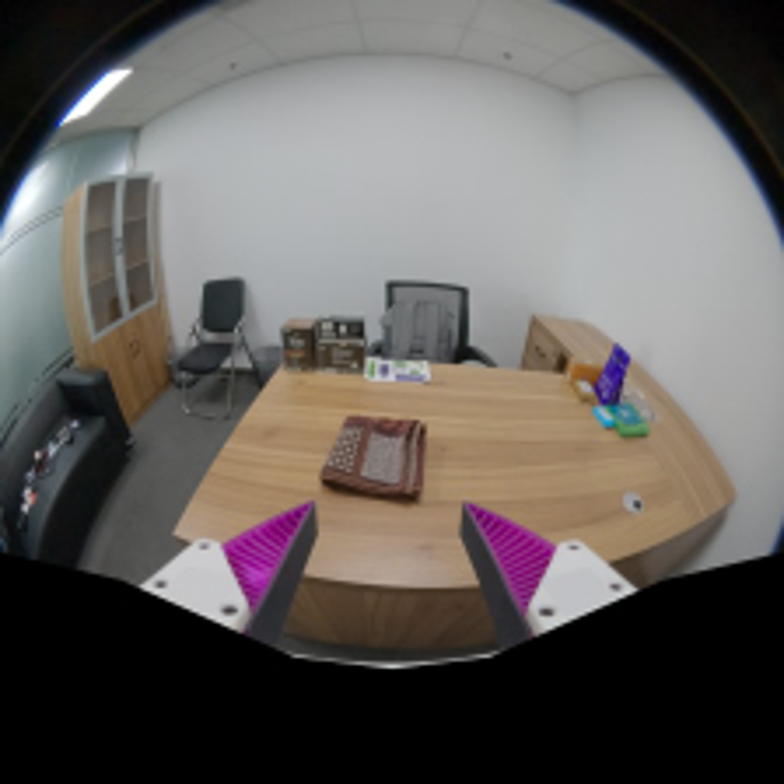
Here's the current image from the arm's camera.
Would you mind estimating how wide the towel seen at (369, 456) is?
17.2 centimeters
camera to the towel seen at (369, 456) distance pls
57.4 centimeters
